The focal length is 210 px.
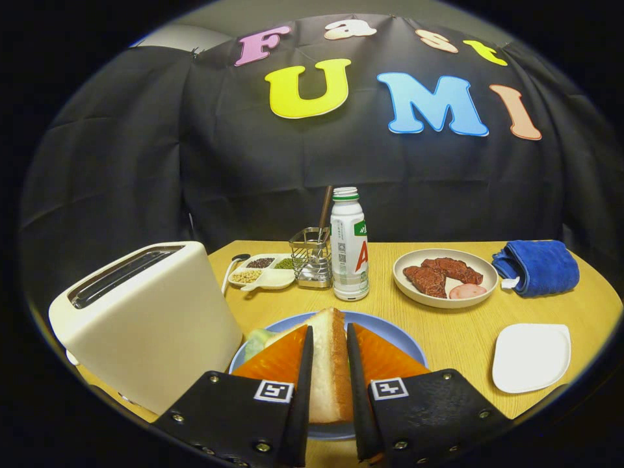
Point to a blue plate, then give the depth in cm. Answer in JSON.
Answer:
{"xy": [393, 335], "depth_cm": 20.5}

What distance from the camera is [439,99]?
1.495 ft

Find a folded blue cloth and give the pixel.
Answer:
[537, 267]

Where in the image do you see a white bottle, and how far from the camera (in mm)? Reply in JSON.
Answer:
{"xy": [349, 244], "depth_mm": 310}

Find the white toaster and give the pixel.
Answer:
(146, 318)

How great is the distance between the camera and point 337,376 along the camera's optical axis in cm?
8.1

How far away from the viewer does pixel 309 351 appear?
0.10 meters

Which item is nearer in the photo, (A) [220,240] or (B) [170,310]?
(B) [170,310]

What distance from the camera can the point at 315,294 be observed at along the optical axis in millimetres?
377

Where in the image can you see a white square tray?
(530, 357)

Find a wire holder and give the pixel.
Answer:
[311, 257]

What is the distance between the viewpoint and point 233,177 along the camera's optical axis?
72.0cm

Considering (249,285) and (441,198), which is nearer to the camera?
(249,285)

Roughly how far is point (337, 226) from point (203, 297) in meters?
0.21

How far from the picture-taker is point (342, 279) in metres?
0.34

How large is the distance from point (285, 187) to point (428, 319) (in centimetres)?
59.3

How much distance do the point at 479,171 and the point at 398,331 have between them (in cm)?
63.2

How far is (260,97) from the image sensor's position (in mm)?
610

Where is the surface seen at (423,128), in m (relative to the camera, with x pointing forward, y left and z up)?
(0.515, -0.333, 0.382)

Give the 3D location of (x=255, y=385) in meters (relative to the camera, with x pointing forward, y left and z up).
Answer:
(0.061, 0.024, -0.067)

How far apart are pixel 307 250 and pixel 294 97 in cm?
60.9

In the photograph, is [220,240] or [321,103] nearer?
[321,103]

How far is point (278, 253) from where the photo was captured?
0.57 m
